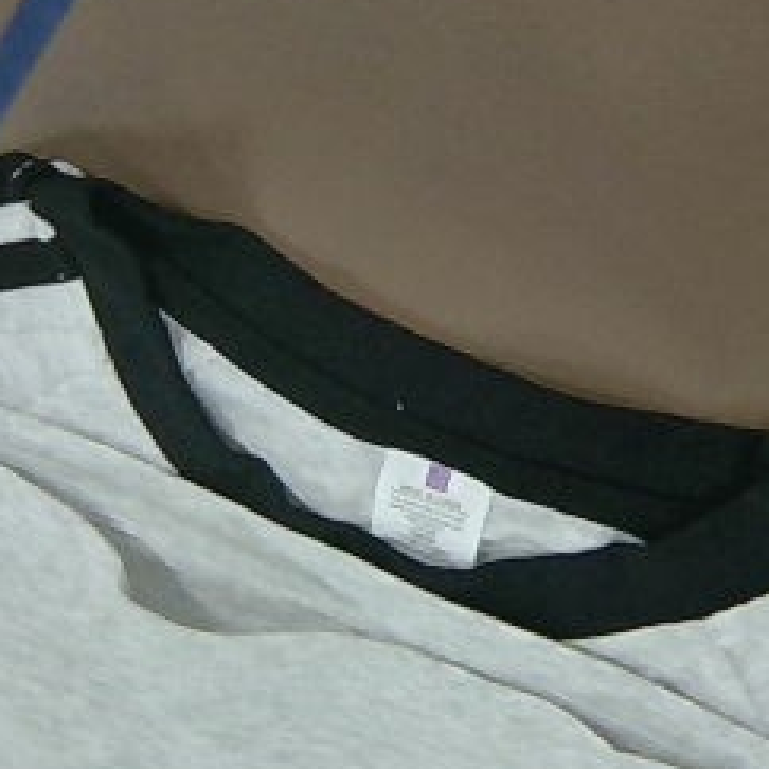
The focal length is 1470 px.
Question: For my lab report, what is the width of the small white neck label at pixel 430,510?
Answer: Around 2.4 cm.

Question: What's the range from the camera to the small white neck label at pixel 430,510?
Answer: Around 32.3 cm.

